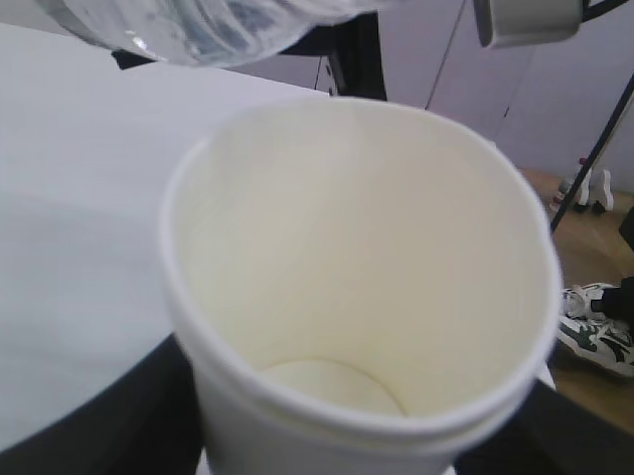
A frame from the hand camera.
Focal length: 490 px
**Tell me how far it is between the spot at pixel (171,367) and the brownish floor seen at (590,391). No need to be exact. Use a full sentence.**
The spot at pixel (171,367) and the brownish floor seen at (590,391) sit about 56 inches from each other.

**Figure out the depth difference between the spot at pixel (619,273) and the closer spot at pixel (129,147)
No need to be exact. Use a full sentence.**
The difference in camera distance, the spot at pixel (619,273) minus the spot at pixel (129,147), is 54 inches.

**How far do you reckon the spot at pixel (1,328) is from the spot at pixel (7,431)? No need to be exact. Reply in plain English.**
Straight-line distance, the spot at pixel (1,328) to the spot at pixel (7,431): 2 inches.

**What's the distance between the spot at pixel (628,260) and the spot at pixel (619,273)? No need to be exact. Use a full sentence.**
Going straight from the spot at pixel (628,260) to the spot at pixel (619,273) covers 5 inches.

